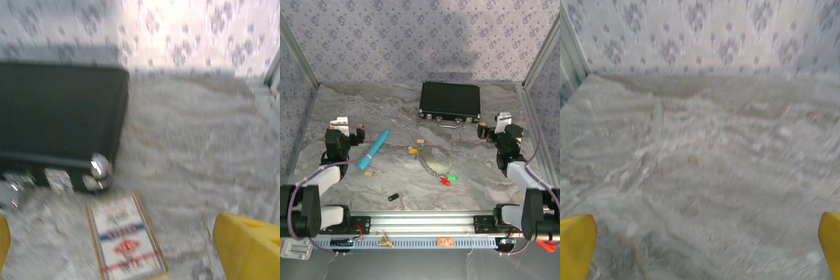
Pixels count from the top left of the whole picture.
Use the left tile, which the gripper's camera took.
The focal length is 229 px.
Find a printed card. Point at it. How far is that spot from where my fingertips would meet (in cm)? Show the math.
Where the fingertips would meet: at (111, 226), depth ~ 9.3 cm
Printed card: at (126, 236), depth ~ 22.0 cm
Ahead = object depth - fingertip depth = 22.0 - 9.3 = 12.7 cm
Right of the fingertips ~ 1.5 cm
Down from the fingertips ~ 5.8 cm
Straight-line distance = sqrt(ahead**2 + right**2 + down**2) = sqrt(12.7**2 + 1.5**2 + 5.8**2) = 14.0 cm
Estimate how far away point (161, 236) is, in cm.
23.5
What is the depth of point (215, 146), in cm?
32.0
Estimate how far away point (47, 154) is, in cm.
23.7
